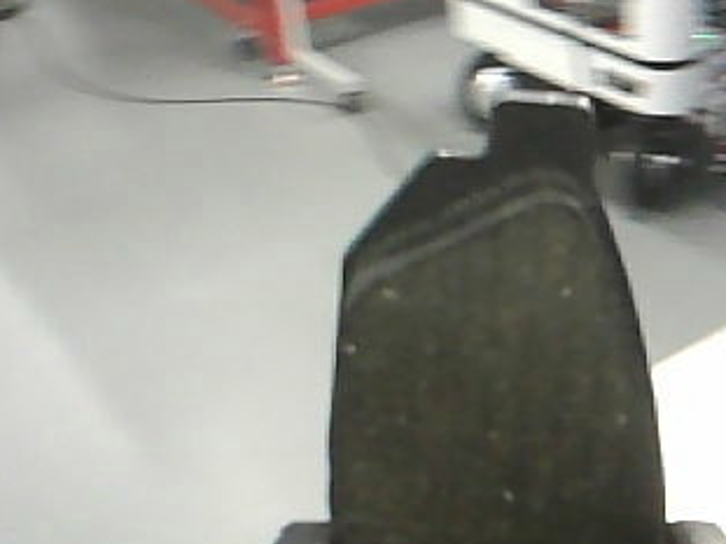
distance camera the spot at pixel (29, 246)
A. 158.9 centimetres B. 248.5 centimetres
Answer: B. 248.5 centimetres
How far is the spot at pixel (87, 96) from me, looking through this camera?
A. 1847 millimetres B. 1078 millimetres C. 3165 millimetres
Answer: C. 3165 millimetres
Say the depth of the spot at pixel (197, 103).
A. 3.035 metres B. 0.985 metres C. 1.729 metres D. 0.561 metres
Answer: A. 3.035 metres
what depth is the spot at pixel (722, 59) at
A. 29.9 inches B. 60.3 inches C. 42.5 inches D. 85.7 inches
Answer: D. 85.7 inches
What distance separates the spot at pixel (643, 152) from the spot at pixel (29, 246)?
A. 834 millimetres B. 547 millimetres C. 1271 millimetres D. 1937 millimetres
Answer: C. 1271 millimetres
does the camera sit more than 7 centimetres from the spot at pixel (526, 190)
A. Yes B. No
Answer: A. Yes
